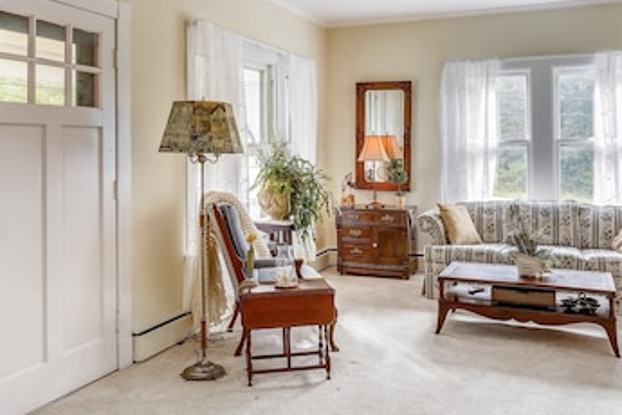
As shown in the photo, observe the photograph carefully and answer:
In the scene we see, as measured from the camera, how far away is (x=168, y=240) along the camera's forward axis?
3.95 meters

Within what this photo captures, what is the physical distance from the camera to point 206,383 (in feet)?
11.0

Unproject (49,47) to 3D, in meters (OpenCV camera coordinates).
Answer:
(-1.36, -0.83, 3.03)

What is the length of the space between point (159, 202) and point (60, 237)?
2.73 ft

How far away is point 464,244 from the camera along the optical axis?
210 inches

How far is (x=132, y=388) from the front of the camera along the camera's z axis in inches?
128

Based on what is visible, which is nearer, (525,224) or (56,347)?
(56,347)

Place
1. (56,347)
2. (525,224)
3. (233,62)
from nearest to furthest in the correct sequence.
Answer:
(56,347)
(233,62)
(525,224)

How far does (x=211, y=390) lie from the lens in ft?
10.6

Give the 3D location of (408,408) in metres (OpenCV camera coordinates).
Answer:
(0.49, 1.01, 2.99)

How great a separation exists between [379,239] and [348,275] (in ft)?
1.68

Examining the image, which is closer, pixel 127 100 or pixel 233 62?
pixel 127 100

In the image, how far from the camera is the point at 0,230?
2.80 meters

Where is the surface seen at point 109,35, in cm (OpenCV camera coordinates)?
(-117, -100, 336)

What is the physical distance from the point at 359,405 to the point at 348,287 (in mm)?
2613

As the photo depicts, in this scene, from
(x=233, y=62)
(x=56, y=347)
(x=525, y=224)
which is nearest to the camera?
(x=56, y=347)

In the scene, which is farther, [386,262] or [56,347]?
[386,262]

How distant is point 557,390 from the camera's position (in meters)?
3.20

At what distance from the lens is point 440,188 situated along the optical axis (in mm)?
6162

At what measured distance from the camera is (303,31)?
601 centimetres

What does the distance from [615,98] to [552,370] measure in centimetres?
307

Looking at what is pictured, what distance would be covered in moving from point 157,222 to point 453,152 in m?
3.38

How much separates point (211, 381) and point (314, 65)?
373 cm
